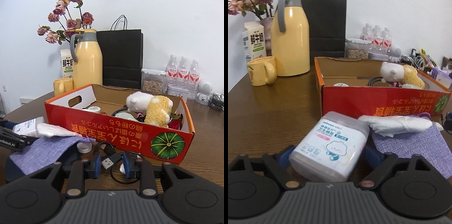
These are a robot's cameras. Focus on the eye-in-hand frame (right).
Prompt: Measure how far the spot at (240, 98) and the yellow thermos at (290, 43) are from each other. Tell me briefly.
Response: Estimated: 23.1 cm.

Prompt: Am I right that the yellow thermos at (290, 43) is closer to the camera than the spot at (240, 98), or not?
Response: No

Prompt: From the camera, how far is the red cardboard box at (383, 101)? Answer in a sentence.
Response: I'd say 20.4 cm.

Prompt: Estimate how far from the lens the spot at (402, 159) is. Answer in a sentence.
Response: I'd say 8.8 cm.

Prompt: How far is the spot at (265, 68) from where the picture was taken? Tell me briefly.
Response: Around 31.5 cm.

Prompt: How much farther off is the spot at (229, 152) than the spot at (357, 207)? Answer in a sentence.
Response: I'd say 9.8 cm.

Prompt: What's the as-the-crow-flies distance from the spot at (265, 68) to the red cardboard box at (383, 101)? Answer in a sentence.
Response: I'd say 32.5 cm.

